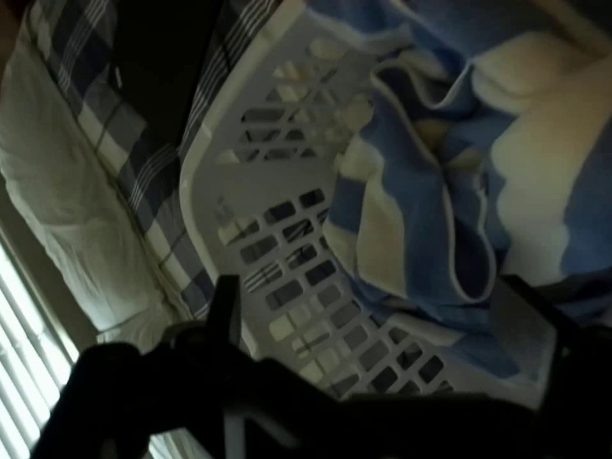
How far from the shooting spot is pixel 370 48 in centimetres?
43.6

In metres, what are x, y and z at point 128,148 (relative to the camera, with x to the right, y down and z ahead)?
(-0.403, -0.183, 1.041)

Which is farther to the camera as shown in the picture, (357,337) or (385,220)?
(357,337)

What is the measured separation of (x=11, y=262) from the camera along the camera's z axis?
1.406m

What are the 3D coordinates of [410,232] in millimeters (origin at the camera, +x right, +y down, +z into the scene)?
(111, 3, 505)

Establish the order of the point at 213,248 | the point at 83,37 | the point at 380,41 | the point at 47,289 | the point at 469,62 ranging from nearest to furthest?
the point at 469,62, the point at 380,41, the point at 213,248, the point at 83,37, the point at 47,289

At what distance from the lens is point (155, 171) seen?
1005 mm

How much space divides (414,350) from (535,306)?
0.579 metres

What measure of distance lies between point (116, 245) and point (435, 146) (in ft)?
2.924

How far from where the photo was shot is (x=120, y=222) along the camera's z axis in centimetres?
112.8

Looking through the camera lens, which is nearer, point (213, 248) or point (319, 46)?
point (319, 46)

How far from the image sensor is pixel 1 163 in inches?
48.50

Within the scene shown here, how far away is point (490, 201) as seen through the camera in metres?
0.440

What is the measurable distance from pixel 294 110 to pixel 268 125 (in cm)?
4.0

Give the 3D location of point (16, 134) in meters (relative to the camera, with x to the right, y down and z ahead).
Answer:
(-0.750, -0.246, 1.173)

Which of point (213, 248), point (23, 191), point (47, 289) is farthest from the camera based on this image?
point (47, 289)

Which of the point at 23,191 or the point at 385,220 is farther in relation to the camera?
the point at 23,191

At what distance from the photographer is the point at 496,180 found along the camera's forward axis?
0.386 m

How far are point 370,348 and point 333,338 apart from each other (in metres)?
0.060

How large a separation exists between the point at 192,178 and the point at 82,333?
112.2 centimetres

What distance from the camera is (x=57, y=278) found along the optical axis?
1451 mm

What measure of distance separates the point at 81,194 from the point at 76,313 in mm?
503

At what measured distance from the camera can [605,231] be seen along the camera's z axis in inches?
12.24
